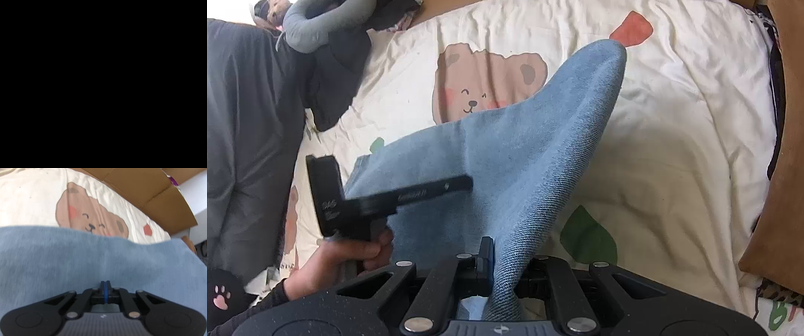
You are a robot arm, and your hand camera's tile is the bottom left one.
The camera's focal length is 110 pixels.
From where the picture was taken, the cream bed sheet at [25, 201] is about 15.9 centimetres away.
The spot at pixel [173, 189] has a depth from the camera of 32.2 centimetres.
Seen from the camera, the spot at pixel [122, 168] lies at a depth of 33.6 centimetres.
Of the spot at pixel [169, 223] and the spot at pixel [75, 209], the lower depth value goes to the spot at pixel [75, 209].
Taking depth into account, the spot at pixel [173, 189] and the cream bed sheet at [25, 201] are 51.8 centimetres apart.
Between the spot at pixel [26, 268] and the spot at pixel [159, 214], the lens is nearest to the spot at pixel [26, 268].
The distance separating the spot at pixel [169, 223] and the spot at pixel [159, 214] is roughly 7.0 centimetres.
The depth of the spot at pixel [20, 211] is 14.9 centimetres.
